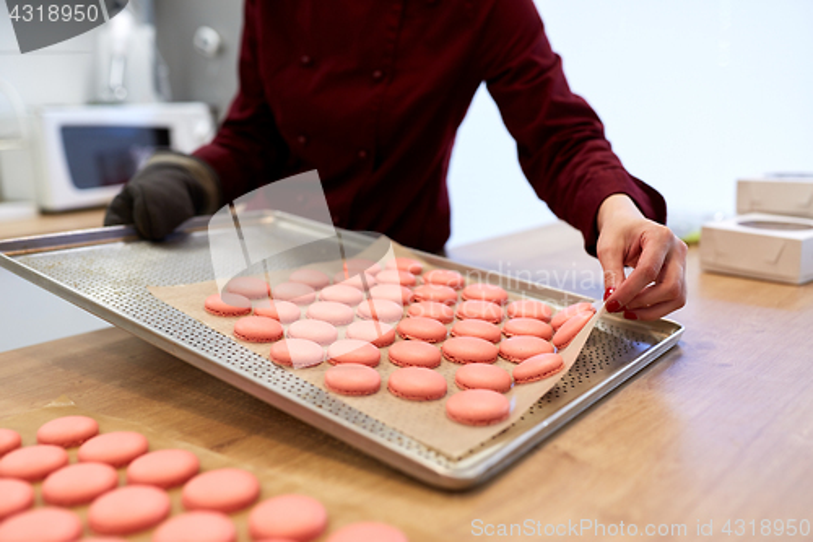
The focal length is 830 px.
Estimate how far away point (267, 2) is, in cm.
95.8
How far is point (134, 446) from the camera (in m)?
0.53
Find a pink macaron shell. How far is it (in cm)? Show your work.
Location: (129, 510)
Edges: (88, 518), (169, 502)
Size in the image = √((169 - 88)² + (518 - 502)²) = 83 px
Physical size ≈ 4.7 cm
Distance = focal length × physical size / size in the image = 830 × 4.7 / 83 = 47.0 cm
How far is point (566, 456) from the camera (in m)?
0.52
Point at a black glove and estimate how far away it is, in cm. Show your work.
Location: (165, 196)
Edges: (104, 222), (215, 174)
Size in the image = √((215 - 104)² + (222 - 174)²) = 121 px
Physical size ≈ 12.6 cm
Distance = focal length × physical size / size in the image = 830 × 12.6 / 121 = 86.4 cm
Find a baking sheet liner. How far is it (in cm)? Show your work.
Location: (386, 402)
Edges: (148, 288), (526, 409)
Size in the image = √((526 - 148)² + (409 - 288)²) = 397 px
Physical size ≈ 26.2 cm
Distance = focal length × physical size / size in the image = 830 × 26.2 / 397 = 54.8 cm
